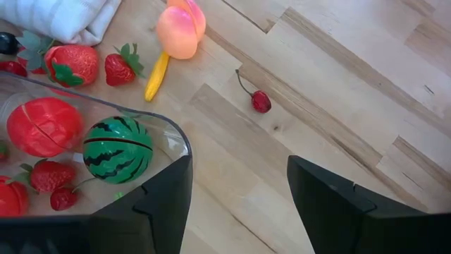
If the photo were rotated 90 degrees clockwise, which would be further right: the striped green watermelon or the red cherry at (65, 197)?
The striped green watermelon

Which direction, left or right, would the striped green watermelon travel in this view if relocated farther from the gripper on the same side?
Left

If this image were projected onto a see-through screen, is the striped green watermelon on the left or right for viewers on the projector's side?
Left

If the red cherry at (65, 197) were pushed sideways toward the image's nearest edge, would it go left or right?
Left

